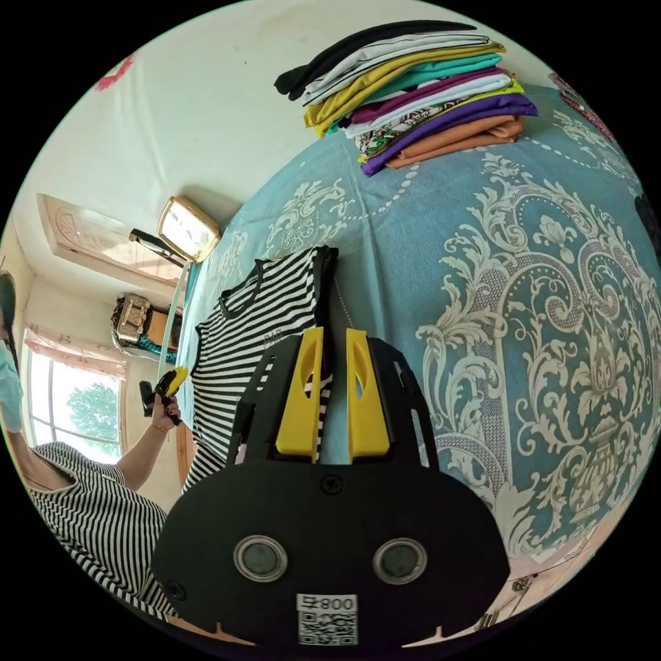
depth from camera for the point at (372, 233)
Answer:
0.276 meters
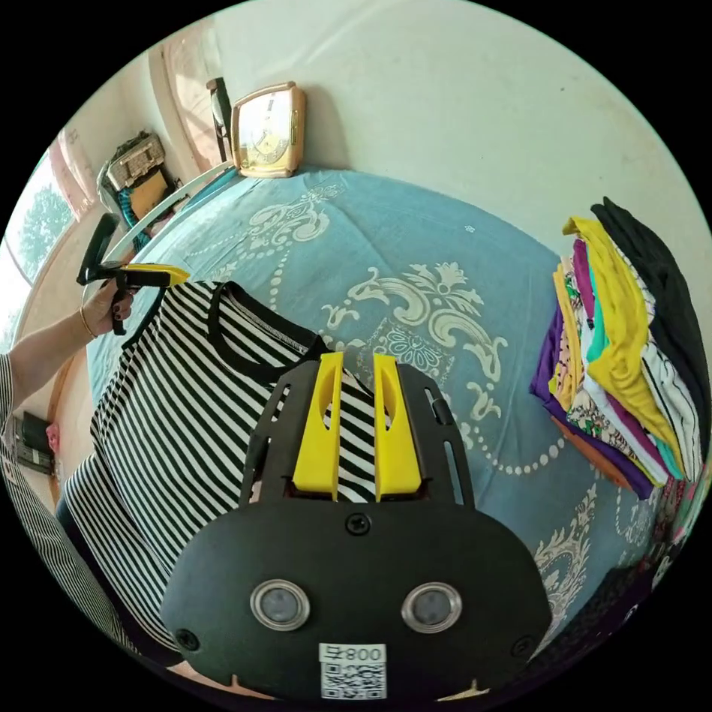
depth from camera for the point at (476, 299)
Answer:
0.322 meters
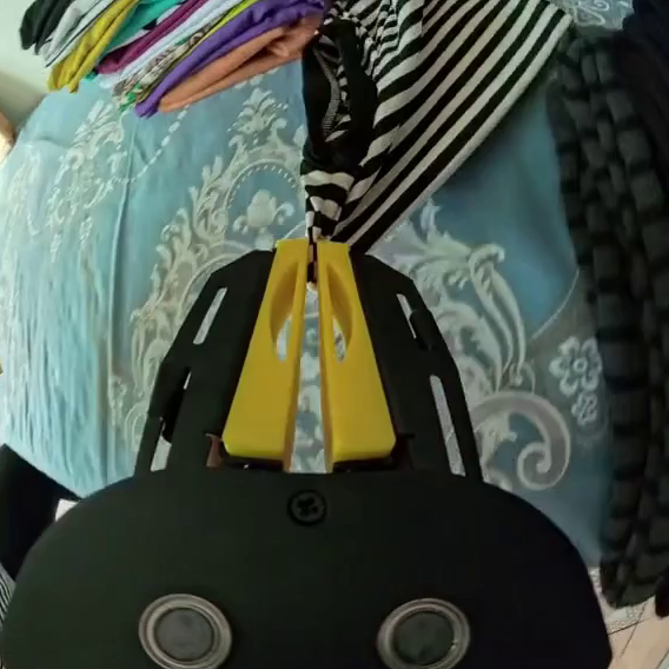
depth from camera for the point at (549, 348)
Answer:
0.220 meters
